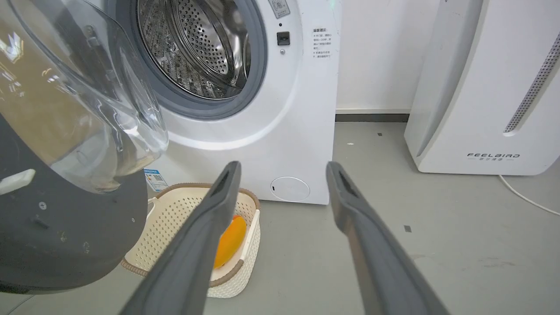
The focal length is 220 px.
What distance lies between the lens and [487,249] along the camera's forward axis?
20.11 inches

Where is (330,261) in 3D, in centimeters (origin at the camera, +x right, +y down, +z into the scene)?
(12.9, 27.2, 54.2)

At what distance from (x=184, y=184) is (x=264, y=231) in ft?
0.853

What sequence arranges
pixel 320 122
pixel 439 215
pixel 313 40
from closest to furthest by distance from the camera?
pixel 313 40
pixel 320 122
pixel 439 215

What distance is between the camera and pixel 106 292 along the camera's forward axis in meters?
0.538

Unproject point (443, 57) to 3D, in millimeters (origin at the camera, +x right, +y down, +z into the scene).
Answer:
(428, -251, 546)

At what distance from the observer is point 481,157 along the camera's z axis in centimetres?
62.3

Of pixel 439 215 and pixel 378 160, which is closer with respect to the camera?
pixel 439 215

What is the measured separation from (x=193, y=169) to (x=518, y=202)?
954mm

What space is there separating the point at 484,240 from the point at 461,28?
52.1 cm

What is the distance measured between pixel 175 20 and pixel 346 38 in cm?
60.5

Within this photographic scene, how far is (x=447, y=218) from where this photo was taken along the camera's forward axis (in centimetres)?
59.0

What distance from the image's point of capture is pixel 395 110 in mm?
933

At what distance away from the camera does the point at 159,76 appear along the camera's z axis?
21.08 inches

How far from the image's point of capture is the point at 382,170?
0.760m

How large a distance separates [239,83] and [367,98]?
54.5 centimetres

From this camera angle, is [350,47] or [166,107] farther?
[350,47]

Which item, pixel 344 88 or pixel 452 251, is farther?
pixel 344 88

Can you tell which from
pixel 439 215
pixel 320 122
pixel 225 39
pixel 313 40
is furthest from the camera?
pixel 225 39

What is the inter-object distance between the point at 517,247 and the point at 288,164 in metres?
0.604

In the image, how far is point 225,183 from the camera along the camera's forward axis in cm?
9.0

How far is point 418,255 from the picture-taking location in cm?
52.6

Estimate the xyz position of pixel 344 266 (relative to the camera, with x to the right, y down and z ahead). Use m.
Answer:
(0.162, 0.277, 0.528)
